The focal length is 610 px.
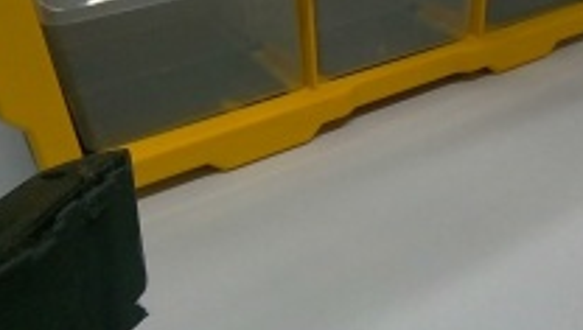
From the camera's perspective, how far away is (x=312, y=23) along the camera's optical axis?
313 mm

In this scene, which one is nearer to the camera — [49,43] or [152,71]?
[49,43]

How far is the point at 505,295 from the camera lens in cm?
23.3

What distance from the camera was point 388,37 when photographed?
34.6 cm

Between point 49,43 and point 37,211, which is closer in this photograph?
point 37,211

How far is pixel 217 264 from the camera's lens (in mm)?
265

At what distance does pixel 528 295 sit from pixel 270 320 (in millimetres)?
101

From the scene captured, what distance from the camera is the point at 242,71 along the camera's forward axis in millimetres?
312

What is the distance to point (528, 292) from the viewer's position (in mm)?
233

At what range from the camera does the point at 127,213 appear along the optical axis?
3.61 inches

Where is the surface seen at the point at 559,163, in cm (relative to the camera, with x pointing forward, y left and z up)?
(30.1, -13.9, 0.1)

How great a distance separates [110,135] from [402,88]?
6.37 inches

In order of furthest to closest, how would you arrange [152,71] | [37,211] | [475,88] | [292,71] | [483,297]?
[475,88] → [292,71] → [152,71] → [483,297] → [37,211]

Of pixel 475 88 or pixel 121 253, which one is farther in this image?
pixel 475 88

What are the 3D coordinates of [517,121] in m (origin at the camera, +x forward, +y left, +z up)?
(0.337, -0.131, 0.025)

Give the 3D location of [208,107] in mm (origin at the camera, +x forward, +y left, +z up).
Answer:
(313, 40, 29)

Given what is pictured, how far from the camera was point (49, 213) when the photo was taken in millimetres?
78

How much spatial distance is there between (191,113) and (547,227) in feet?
0.586

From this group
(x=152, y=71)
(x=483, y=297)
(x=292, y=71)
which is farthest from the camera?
(x=292, y=71)

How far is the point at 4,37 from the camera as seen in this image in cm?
24.3

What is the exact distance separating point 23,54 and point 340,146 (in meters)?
0.155

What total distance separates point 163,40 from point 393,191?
12.8cm
